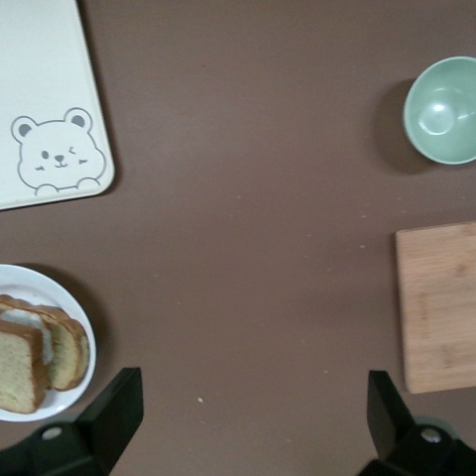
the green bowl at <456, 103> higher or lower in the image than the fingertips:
higher
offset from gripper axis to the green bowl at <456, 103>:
0.228 meters to the right, then 0.191 meters up
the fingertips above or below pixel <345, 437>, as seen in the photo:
above
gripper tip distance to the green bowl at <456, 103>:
0.444 meters
